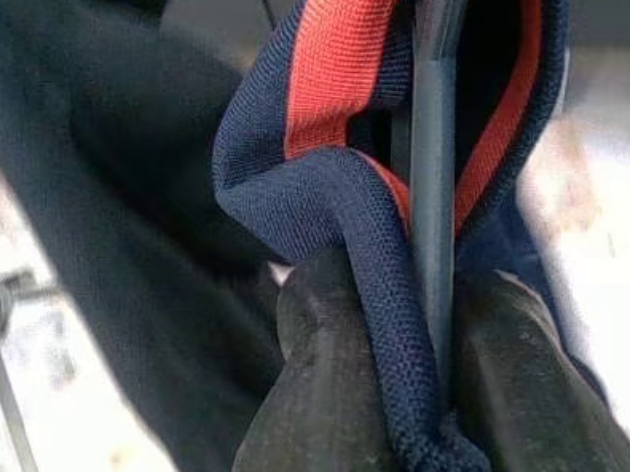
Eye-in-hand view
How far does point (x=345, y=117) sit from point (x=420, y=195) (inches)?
1.0

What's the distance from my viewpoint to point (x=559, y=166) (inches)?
37.0

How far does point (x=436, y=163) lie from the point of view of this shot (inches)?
3.1

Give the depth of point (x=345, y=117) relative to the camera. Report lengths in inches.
3.8

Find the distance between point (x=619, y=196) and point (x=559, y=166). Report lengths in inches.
3.9

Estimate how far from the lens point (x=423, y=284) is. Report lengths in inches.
2.8

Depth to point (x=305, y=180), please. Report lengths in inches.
3.7

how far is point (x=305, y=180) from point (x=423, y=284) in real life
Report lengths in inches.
1.2

